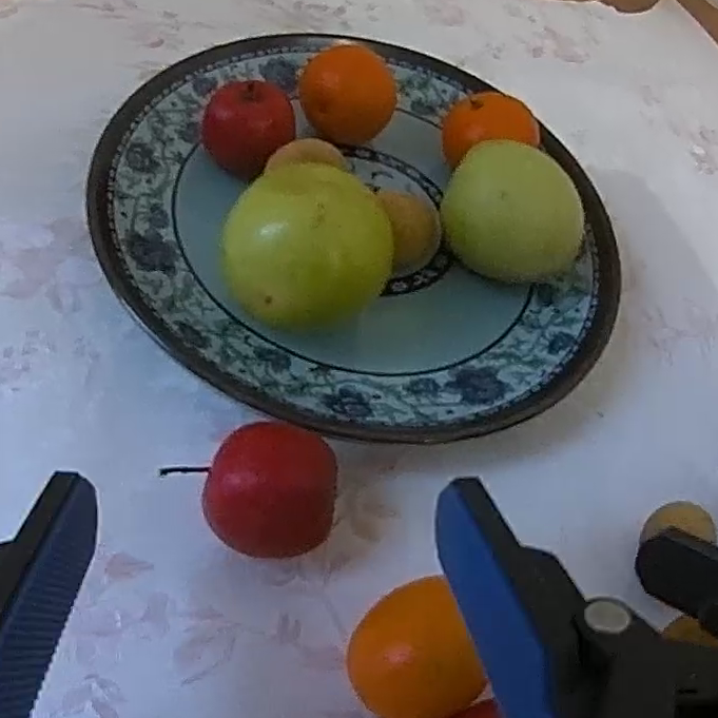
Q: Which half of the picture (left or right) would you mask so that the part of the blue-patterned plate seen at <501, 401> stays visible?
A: left
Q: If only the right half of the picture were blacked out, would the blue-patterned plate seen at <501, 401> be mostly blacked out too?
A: yes
